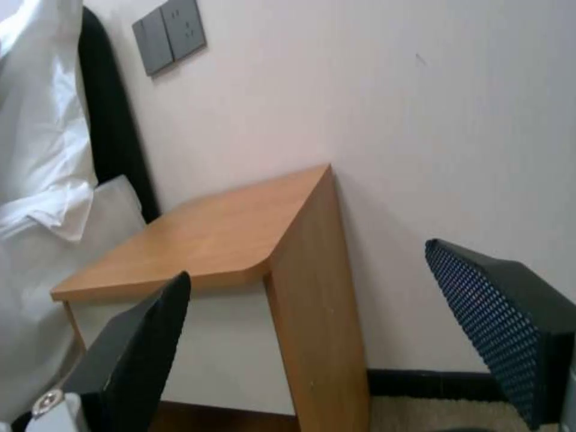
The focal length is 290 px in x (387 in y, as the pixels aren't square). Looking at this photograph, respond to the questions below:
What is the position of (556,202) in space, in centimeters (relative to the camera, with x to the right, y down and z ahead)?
(43.2, -2.1, 46.7)

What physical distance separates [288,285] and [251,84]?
1.246 ft

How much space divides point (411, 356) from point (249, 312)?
1.547ft

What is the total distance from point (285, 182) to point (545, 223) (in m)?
0.448

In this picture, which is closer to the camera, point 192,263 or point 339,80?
point 192,263

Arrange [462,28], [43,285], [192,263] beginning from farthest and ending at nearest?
1. [43,285]
2. [462,28]
3. [192,263]

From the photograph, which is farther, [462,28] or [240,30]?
[240,30]

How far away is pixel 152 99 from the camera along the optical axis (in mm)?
714

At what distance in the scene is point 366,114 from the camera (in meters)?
0.546

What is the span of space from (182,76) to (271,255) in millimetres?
492

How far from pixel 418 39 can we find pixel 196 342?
1.604ft

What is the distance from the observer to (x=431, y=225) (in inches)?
21.82

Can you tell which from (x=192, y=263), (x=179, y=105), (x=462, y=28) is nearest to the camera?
(x=192, y=263)

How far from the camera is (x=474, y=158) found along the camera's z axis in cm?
49.5

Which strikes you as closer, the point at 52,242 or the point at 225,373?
the point at 225,373

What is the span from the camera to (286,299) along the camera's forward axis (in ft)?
1.177

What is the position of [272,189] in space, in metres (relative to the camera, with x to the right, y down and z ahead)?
(-0.032, -0.044, 0.569)

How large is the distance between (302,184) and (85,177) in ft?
1.584

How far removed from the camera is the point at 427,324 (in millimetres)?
614

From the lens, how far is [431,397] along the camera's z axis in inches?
25.69

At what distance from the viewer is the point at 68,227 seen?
56.0cm

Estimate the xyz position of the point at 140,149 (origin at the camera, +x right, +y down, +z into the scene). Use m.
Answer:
(-0.382, -0.135, 0.747)

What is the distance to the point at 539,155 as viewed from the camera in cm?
45.9
